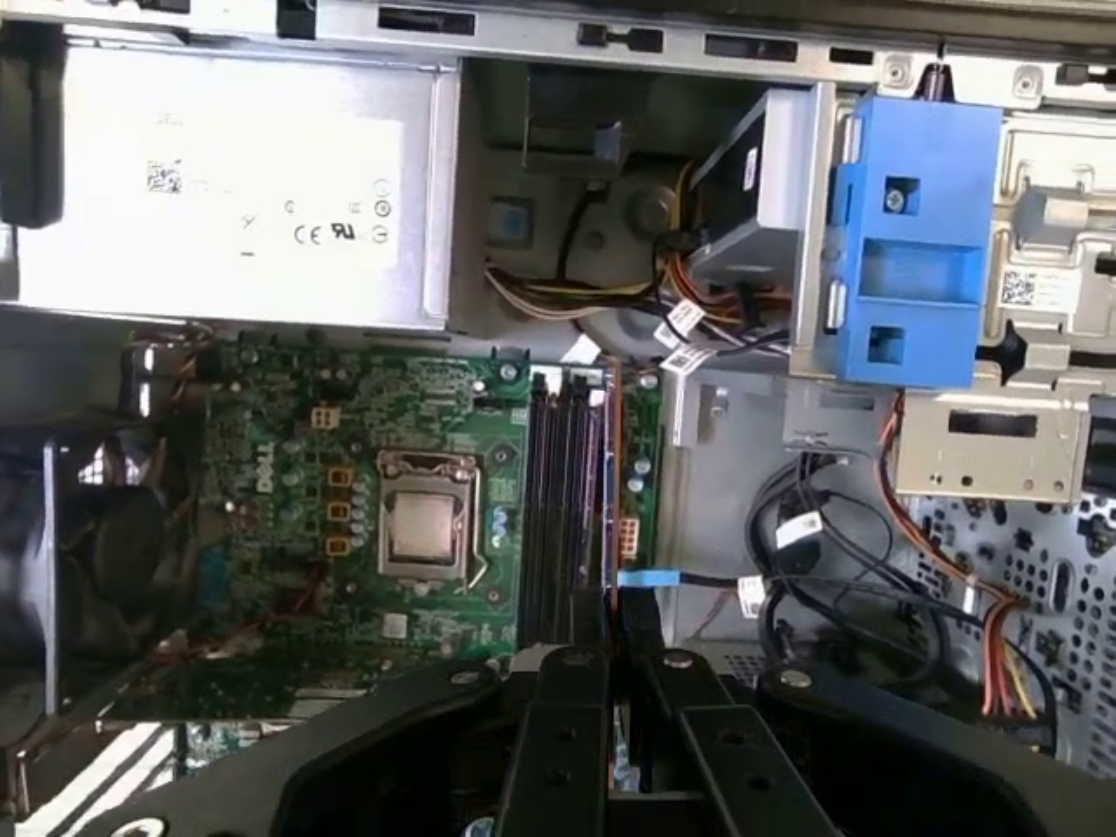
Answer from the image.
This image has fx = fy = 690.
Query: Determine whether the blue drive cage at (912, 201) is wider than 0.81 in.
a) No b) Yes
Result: b
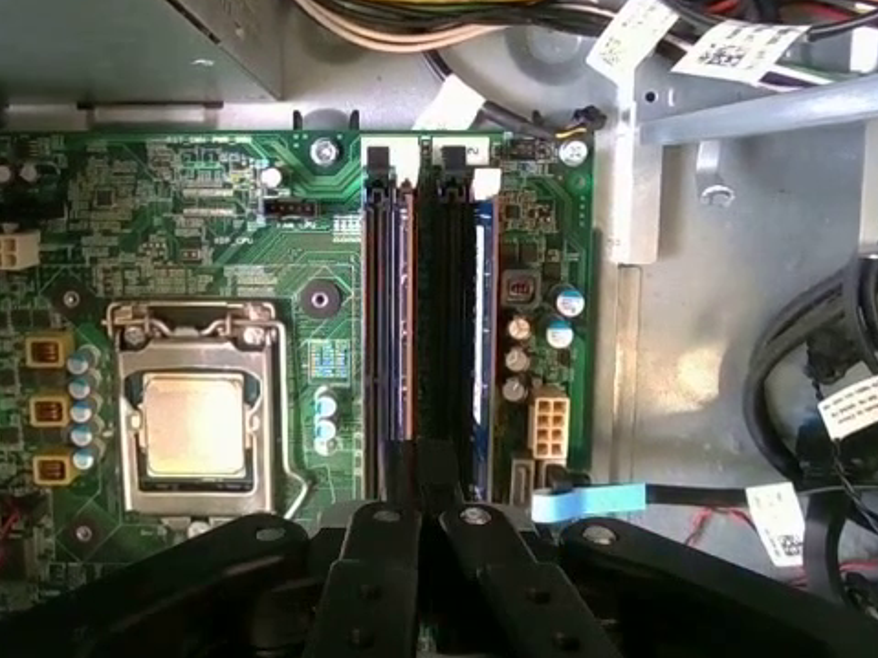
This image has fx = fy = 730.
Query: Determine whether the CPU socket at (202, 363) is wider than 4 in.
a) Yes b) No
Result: b
